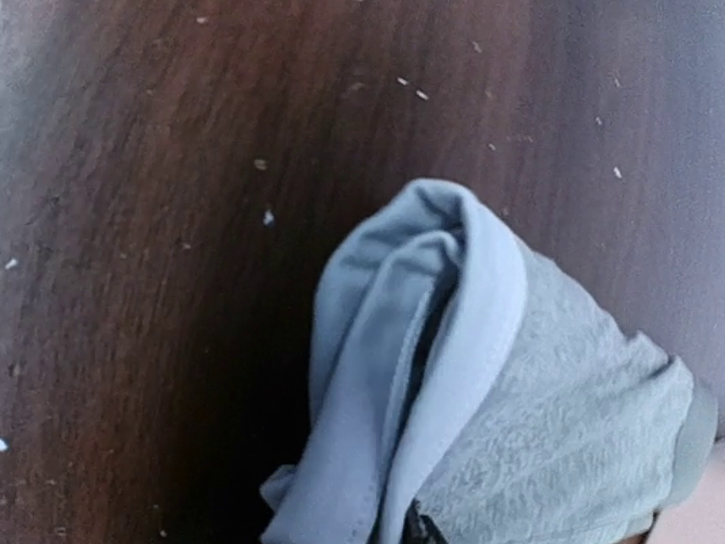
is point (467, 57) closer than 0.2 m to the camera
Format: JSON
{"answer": true}
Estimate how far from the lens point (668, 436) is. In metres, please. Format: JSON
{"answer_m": 0.167}
